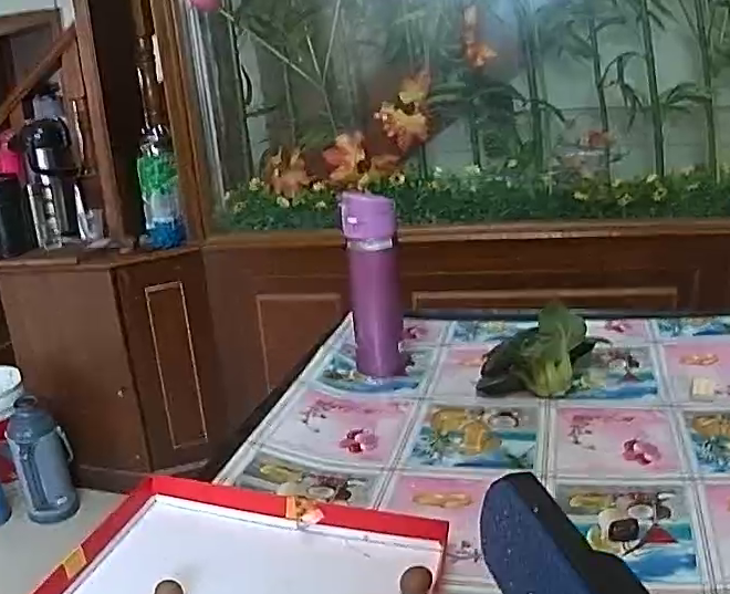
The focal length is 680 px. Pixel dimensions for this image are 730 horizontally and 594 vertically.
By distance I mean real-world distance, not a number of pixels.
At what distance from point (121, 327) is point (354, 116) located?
816 mm

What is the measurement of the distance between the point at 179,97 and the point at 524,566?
1.747 metres

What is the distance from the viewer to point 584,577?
8.7 cm

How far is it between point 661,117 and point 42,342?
70.35 inches

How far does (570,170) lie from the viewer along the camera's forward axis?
163.1cm

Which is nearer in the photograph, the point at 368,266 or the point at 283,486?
the point at 283,486

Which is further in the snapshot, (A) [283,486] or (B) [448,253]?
(B) [448,253]

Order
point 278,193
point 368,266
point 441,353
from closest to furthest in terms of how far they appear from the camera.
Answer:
1. point 368,266
2. point 441,353
3. point 278,193

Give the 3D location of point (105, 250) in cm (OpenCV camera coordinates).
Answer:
(-69.8, -12.7, 174.6)

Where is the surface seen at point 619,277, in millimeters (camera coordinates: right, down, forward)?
(620, -44, 1560)

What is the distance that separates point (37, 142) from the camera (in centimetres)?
185.7

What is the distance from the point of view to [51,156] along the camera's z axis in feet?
6.204

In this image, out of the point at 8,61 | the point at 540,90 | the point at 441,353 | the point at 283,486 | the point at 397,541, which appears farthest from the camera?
the point at 8,61

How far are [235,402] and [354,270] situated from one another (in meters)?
1.187

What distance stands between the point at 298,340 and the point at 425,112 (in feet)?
2.207

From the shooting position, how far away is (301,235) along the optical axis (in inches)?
67.45

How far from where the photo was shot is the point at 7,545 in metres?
1.626

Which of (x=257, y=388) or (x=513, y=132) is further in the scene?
(x=257, y=388)

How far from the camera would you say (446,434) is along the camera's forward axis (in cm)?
69.8

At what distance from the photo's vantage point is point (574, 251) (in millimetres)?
1562

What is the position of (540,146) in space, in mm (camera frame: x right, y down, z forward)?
(447, -362, 1630)

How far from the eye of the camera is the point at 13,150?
1912 millimetres

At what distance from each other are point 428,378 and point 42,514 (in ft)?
4.729
